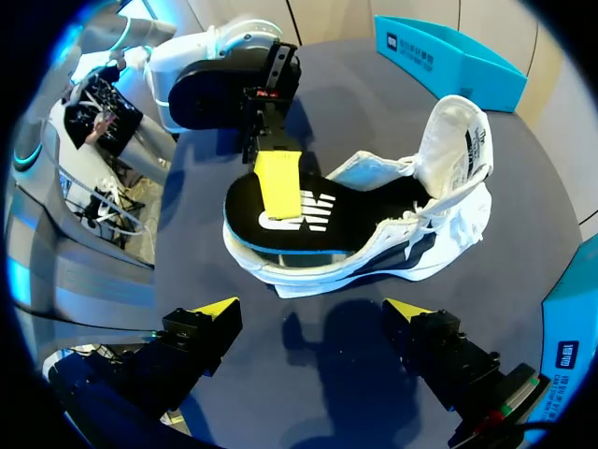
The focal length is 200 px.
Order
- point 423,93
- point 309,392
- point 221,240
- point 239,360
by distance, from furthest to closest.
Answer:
point 423,93
point 221,240
point 239,360
point 309,392

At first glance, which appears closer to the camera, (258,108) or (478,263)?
(258,108)

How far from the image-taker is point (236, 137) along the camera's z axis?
1.130ft

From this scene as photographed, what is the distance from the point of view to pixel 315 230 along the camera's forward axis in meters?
0.122

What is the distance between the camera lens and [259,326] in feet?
0.703

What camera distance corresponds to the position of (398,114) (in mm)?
287

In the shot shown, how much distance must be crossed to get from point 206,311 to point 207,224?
238mm

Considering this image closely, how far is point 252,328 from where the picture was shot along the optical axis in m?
0.215

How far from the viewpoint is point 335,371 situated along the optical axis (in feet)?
0.589

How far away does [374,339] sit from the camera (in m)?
0.185

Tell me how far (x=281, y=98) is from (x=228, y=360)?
298 mm

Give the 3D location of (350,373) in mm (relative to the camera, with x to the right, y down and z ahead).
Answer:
(44, 161, 175)

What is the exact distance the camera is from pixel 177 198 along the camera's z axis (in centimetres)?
32.3

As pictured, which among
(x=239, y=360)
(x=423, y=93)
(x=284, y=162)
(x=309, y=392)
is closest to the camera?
(x=284, y=162)

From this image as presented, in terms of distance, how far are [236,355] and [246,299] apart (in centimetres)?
8.0

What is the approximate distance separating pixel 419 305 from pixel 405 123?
0.289 m

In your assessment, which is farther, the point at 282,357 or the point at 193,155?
the point at 193,155

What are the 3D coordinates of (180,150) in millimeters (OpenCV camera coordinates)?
(-333, -203, 389)

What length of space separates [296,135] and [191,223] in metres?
0.236

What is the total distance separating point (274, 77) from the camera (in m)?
0.108

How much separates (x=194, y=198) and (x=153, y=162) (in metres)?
1.319

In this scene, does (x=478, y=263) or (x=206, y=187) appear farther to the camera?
(x=206, y=187)

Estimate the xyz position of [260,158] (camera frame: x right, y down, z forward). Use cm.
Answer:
(-3.1, -4.3, 10.9)
